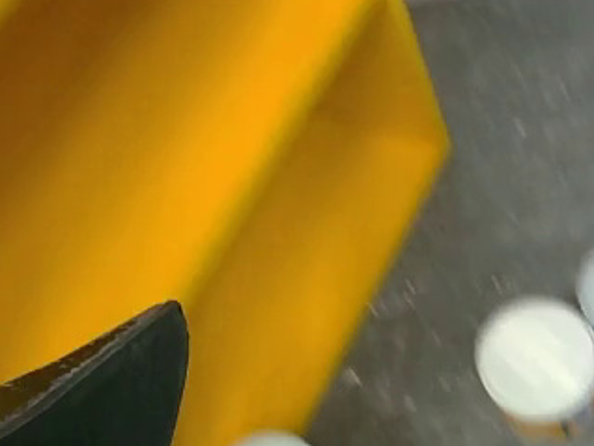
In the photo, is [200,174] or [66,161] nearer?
[200,174]

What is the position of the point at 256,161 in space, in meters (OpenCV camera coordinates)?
(-0.019, -0.030, 0.367)

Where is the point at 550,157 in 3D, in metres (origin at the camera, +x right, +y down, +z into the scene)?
(0.187, -0.049, 0.520)

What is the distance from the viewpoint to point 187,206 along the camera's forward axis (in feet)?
1.20

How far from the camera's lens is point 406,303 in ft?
1.66

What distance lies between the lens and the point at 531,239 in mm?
493

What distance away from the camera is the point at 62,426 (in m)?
0.10

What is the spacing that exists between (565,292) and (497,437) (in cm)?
10.7

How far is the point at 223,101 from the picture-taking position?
0.40m

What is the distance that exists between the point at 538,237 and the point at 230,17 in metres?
0.25

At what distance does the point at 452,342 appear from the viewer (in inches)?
18.84

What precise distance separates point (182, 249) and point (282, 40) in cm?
13.0

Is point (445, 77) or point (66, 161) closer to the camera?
point (66, 161)

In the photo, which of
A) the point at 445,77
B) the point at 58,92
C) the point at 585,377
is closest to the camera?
the point at 585,377

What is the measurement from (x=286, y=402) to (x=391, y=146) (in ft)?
0.69

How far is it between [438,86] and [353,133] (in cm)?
8.1

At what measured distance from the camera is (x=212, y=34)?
0.42 m

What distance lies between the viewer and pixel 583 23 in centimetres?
56.9

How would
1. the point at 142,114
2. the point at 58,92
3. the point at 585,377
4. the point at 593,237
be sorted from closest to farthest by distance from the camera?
the point at 585,377, the point at 142,114, the point at 58,92, the point at 593,237

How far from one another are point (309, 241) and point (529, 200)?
0.539ft

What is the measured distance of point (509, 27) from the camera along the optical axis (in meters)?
0.59

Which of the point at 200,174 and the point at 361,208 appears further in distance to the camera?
the point at 361,208

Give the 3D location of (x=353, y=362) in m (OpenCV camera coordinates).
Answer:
(0.040, 0.096, 0.499)
